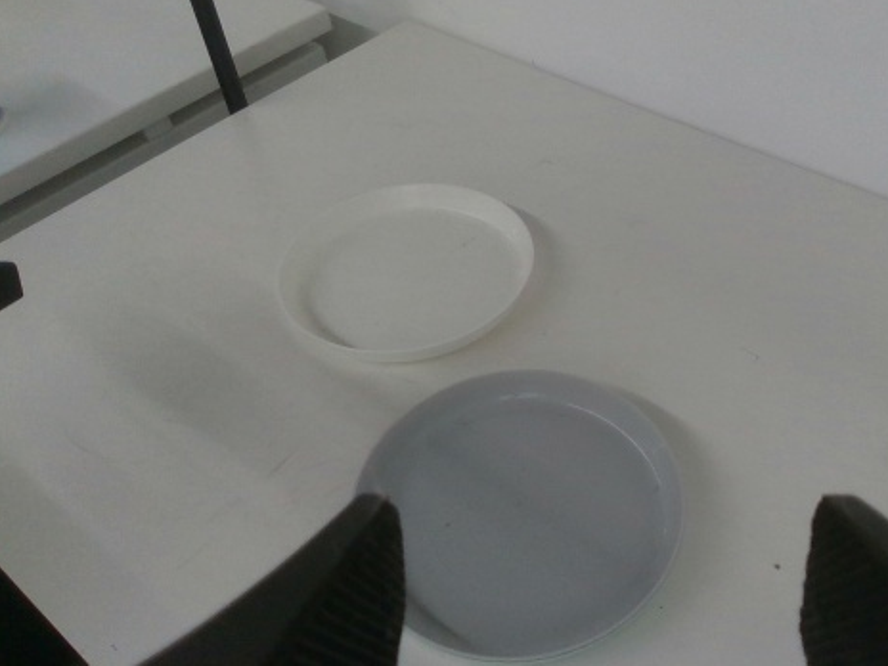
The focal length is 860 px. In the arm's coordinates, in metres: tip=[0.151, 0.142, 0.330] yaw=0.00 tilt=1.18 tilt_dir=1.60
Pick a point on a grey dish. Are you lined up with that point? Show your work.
Grey dish: pixel (523, 510)
Where the gripper would land if lowered vertically: below the picture
Error right in the picture ≈ -0.047 m
Error up in the picture ≈ 0.223 m
Picture right, in the arm's axes = (cos(yaw), sin(yaw)) = (cos(0.00), sin(0.00)) = (1.000, 0.000)
Picture up, in the arm's axes = (-sin(yaw), cos(yaw)) = (0.000, 1.000)
Move = error right × picture right + error up × picture up = -0.047 × (1.000, 0.000) + 0.223 × (0.000, 1.000) = (-0.047, 0.223) m
New position = tip + move = (0.151, 0.142) + (-0.047, 0.223) = (0.104, 0.365) m
Length of the move = √((-0.047)² + 0.223²) = 0.228 m
Lined up (within 0.02 m)? 0.228 ≥ 0.02, so no
